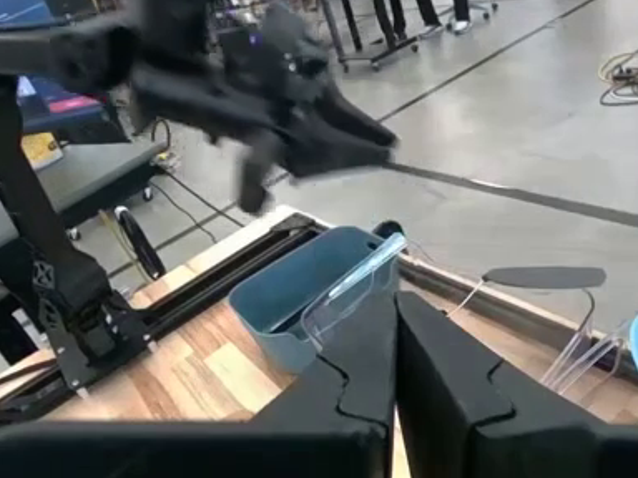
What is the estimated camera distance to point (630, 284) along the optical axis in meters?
1.766

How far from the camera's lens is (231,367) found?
707 millimetres

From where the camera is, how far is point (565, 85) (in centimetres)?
334.1

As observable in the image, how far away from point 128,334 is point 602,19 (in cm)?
466.4

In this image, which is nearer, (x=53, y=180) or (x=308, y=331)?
(x=308, y=331)

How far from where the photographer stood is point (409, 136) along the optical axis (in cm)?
345.4

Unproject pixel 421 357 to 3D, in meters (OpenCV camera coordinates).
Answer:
(0.015, 0.017, 0.077)

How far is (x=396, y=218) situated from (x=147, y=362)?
200.8cm

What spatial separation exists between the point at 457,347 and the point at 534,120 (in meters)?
3.327

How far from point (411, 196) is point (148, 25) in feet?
8.179

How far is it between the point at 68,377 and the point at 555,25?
4.872 metres

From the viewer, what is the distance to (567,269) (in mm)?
1897

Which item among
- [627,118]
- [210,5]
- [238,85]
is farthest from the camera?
[627,118]

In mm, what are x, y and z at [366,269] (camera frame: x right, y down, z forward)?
(58, 37, 655)

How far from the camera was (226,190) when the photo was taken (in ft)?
12.081

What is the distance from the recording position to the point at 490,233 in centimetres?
229.1

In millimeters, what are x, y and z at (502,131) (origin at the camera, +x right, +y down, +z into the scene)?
(1072, -625, 3085)

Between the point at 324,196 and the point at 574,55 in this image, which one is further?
the point at 574,55

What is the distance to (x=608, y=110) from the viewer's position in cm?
287.3

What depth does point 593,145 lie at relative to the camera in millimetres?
2621

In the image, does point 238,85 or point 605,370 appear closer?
point 238,85

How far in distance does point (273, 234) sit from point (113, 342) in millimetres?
310

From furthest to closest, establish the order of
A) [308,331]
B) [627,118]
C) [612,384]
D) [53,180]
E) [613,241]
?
[627,118] → [613,241] → [53,180] → [308,331] → [612,384]
